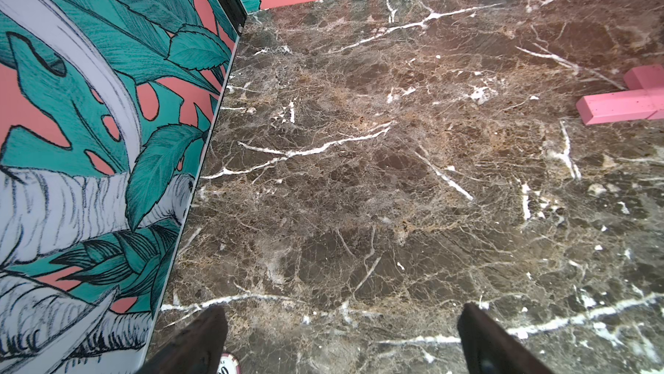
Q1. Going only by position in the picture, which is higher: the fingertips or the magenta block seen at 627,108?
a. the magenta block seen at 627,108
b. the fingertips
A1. a. the magenta block seen at 627,108

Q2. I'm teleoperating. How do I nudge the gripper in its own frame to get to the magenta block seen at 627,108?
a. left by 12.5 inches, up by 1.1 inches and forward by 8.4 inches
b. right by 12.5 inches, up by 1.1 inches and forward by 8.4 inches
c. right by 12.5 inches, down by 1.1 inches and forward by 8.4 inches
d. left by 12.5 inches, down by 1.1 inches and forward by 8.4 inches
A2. b. right by 12.5 inches, up by 1.1 inches and forward by 8.4 inches

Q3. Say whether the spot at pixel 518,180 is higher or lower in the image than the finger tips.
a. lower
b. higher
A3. b. higher

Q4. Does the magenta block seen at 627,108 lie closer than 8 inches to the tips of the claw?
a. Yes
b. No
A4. b. No

